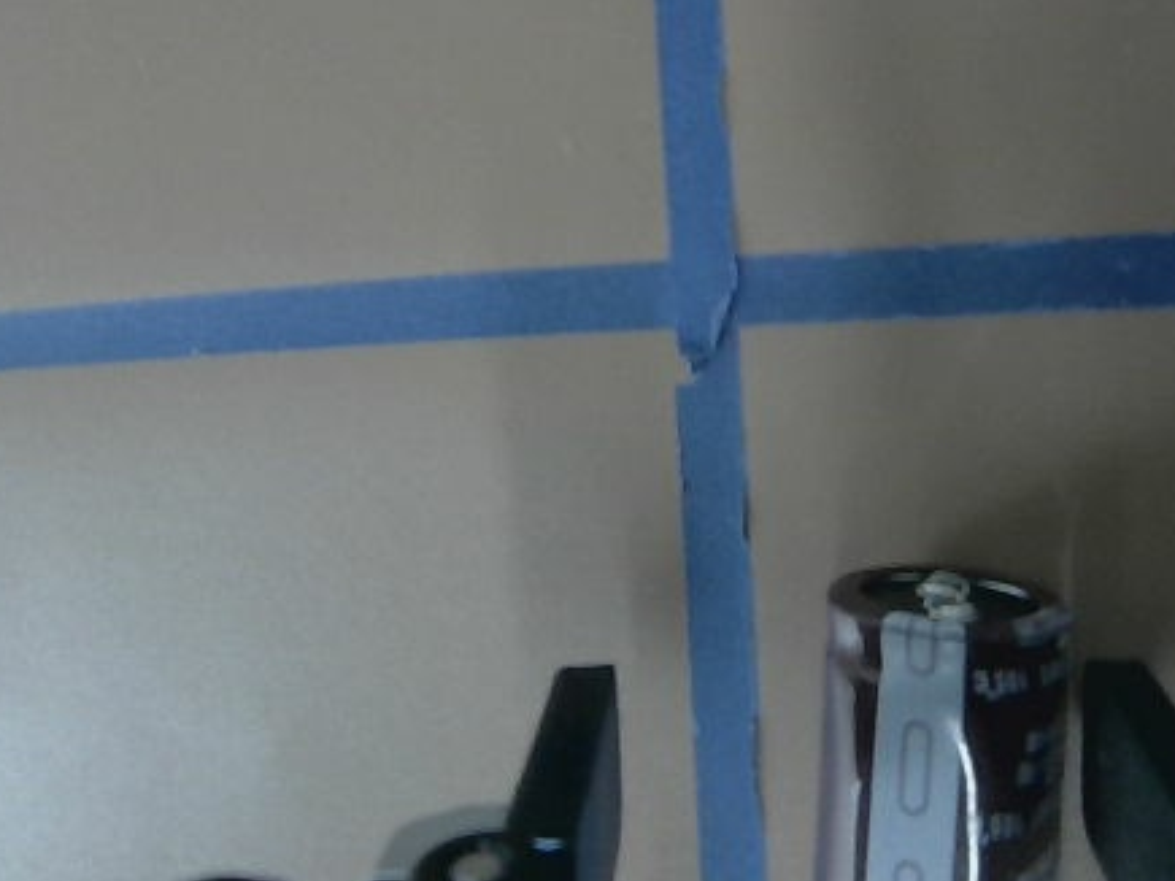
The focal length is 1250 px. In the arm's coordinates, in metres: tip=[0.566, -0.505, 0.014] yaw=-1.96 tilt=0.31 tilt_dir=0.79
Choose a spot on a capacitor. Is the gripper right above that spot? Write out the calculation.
Capacitor: at (946, 668)
Where the gripper would land: (844, 728)
Gap right in the image ≈ 0.015 m
Gap up in the image ≈ 0.013 m
Image right, in the arm's axes = (cos(yaw), sin(yaw)) = (cos(-1.96), sin(-1.96)) = (-0.379, -0.925)
Image up, in the arm's axes = (-sin(yaw), cos(yaw)) = (0.925, -0.379)
Move = gap right · image right + gap up · image up = 0.015 · (-0.379, -0.925) + 0.013 · (0.925, -0.379) = (0.006, -0.019) m
Goal = tip + move = (0.566, -0.505) + (0.006, -0.019) = (0.572, -0.524) m
Length of the move = √(0.006² + (-0.019)²) = 0.01992 m
Lined up (within 0.02 m)? 0.01992 < 0.02, so yes
